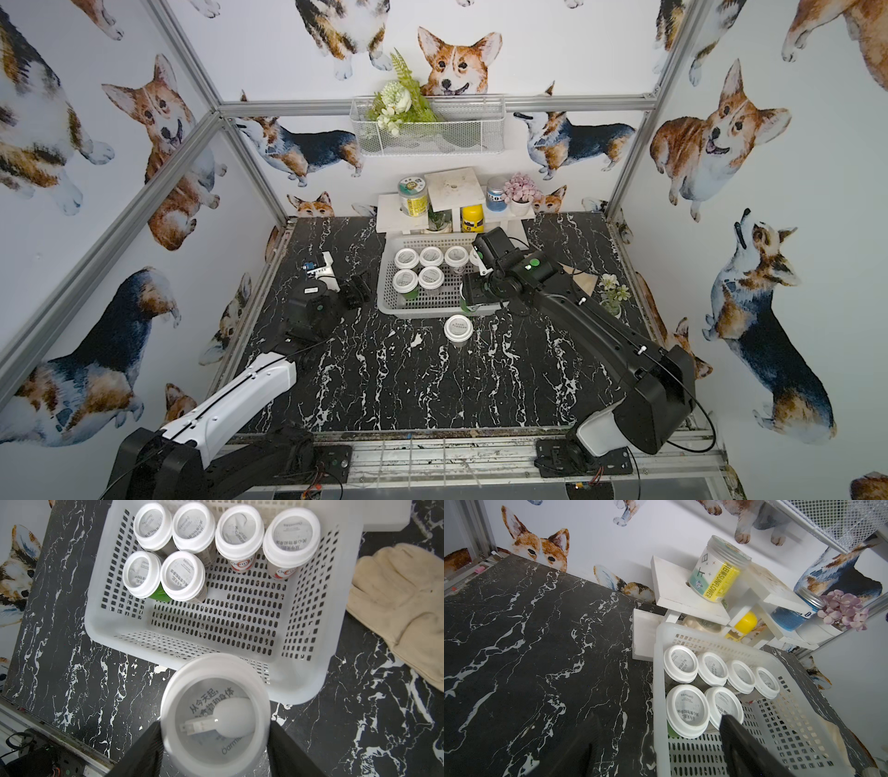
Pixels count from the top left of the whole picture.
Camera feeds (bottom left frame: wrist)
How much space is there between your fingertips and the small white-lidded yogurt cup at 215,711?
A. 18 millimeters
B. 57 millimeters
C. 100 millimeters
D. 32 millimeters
A.
